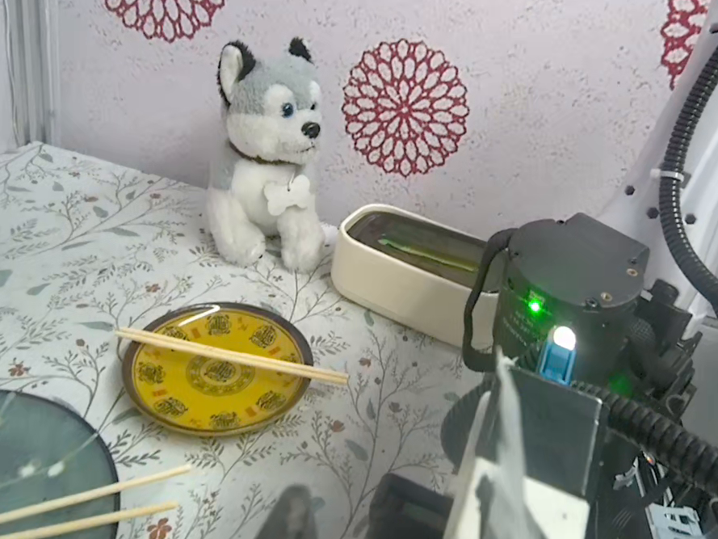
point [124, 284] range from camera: 58 centimeters
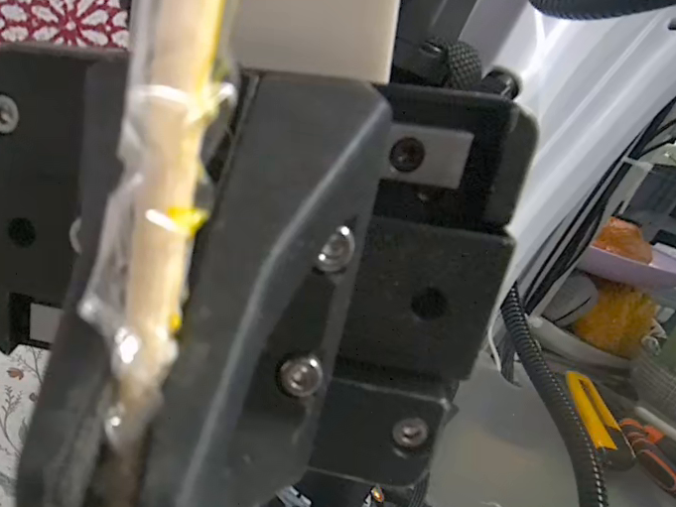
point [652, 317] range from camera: 85 centimeters
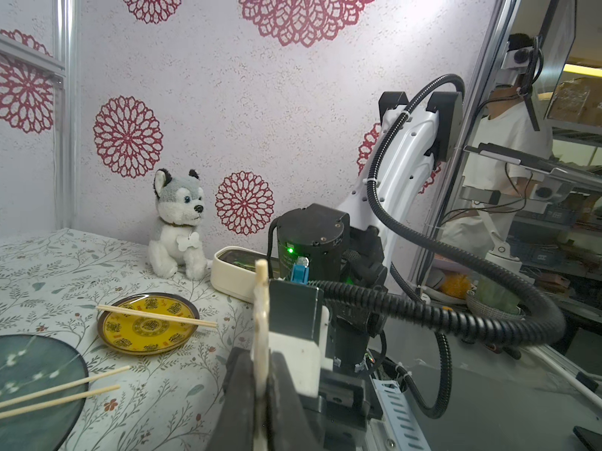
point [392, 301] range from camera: 12 centimeters
